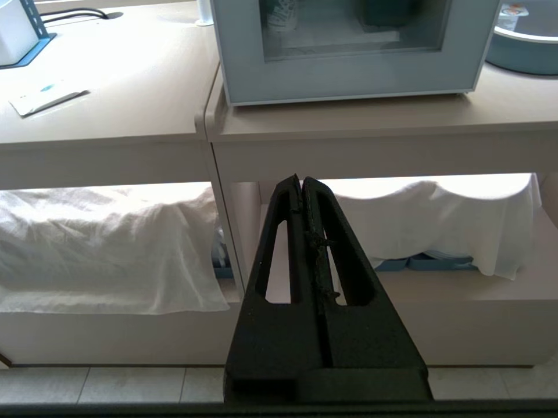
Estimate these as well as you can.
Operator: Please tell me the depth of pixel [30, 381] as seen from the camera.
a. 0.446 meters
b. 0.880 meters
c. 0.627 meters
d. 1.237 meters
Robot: d
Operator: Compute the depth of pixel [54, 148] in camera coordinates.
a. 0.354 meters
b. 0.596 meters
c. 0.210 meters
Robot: b
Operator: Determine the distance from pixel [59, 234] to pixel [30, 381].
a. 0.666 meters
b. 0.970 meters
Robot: a
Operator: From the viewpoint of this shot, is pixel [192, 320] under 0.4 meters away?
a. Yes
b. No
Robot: b
